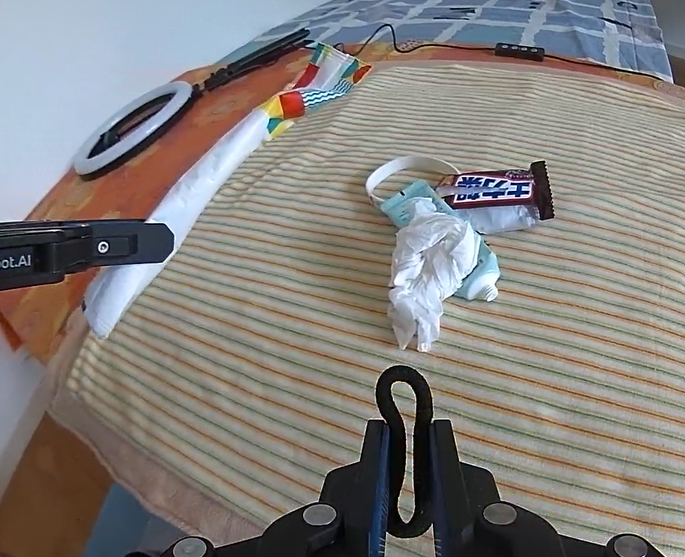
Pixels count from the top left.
the surface at (559, 125) distance from lens ... 0.328 metres
measured depth of the surface at (147, 147) ... 0.593 metres
straight-line distance the surface at (576, 460) to the surface at (448, 41) ... 0.692 metres
depth to the surface at (133, 191) ... 0.501 metres
the surface at (395, 555) camera range ... 0.160 metres
the surface at (448, 41) z distance from camera ... 0.638 metres
